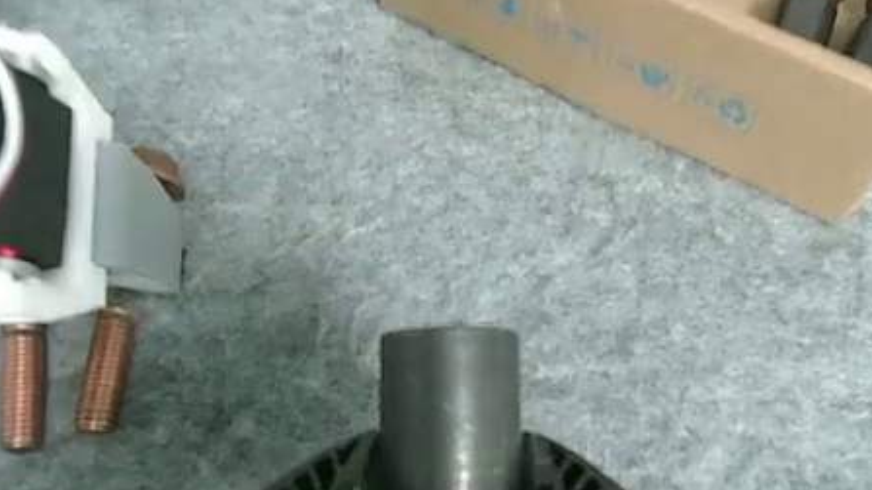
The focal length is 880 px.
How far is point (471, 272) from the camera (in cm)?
22.8
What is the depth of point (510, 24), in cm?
24.3
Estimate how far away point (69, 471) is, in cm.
20.1
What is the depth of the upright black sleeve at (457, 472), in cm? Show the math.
Real span ≈ 2.0 cm
Opposite edges: (371, 472), (525, 472)
Span in the image = 525 - 371 = 154 px
Depth = focal length * real span / span in the image = 880 * 2.0 / 154 = 11.4 cm
